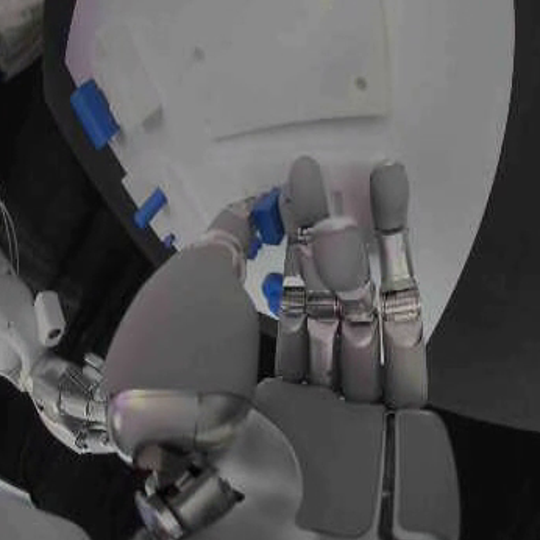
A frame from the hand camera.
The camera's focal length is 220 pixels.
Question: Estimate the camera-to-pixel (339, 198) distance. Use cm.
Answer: 10.9 centimeters

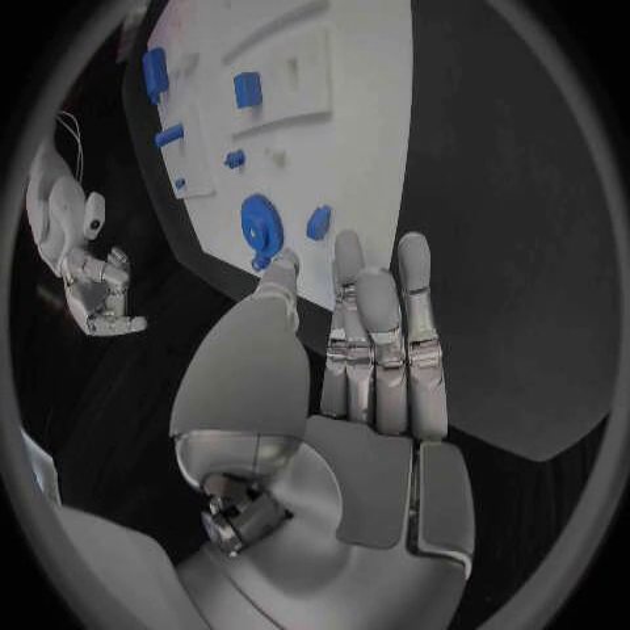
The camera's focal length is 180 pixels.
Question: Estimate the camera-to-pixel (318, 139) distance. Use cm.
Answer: 10.8 centimeters

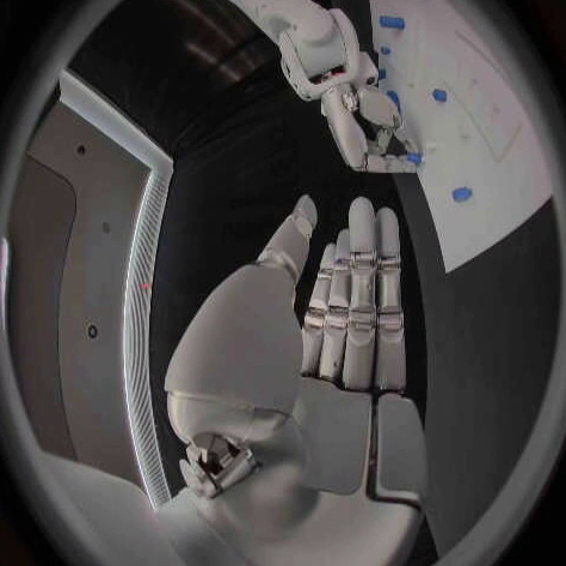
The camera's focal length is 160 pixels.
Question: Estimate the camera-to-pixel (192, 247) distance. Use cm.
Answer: 92.8 centimeters

